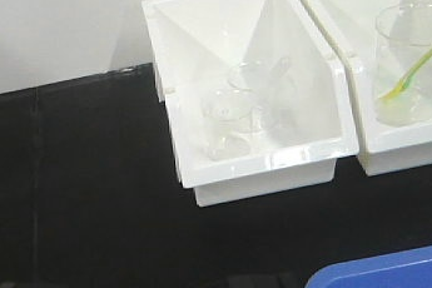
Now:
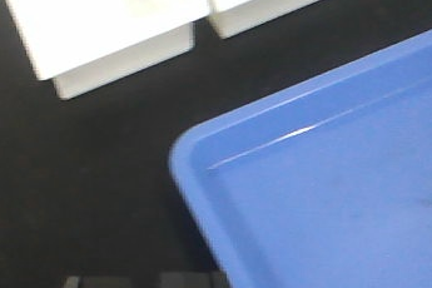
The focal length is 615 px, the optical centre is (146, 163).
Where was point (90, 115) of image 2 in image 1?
[223, 228]
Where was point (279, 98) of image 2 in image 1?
[425, 254]
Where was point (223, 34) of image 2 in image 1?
[367, 172]
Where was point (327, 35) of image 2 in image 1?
out of view
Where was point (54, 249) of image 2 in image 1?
out of view
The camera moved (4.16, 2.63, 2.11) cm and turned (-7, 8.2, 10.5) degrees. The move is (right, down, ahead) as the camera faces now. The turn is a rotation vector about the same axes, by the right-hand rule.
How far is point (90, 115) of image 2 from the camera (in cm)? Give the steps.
Match in image 1: (223, 228)
Lens distortion: small
With the camera's turn undone = (223, 228) rotated by (7, -8.2, -10.5) degrees = (138, 146)
Parallax in x = 138 - 90 = 48 px
Pixels from centre = 138 - 146 = -8 px
Depth = (focal length * move right - pixels from centre * move ahead) / parallax = (615 * 4.16 - (-8) * 2.11) / 48 = (2558.4 - (-16.88)) / 48 = 2575.28 / 48 = 53.7 cm
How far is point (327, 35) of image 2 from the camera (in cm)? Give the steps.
Match in image 1: out of view, so can't triangulate
Depth by eye ≈ 55.4 cm
